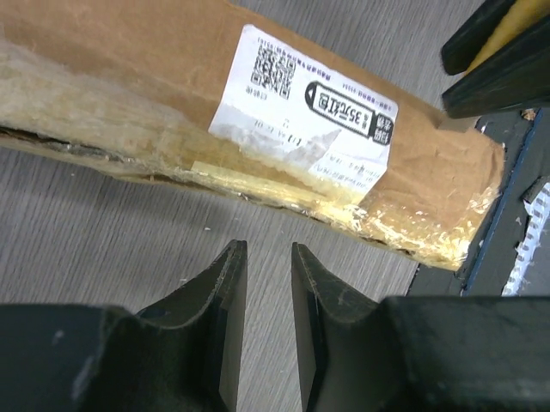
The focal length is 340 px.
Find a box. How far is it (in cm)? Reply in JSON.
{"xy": [117, 87], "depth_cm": 10.8}
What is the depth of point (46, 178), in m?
0.173
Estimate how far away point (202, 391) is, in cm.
6.6
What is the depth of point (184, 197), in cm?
20.0
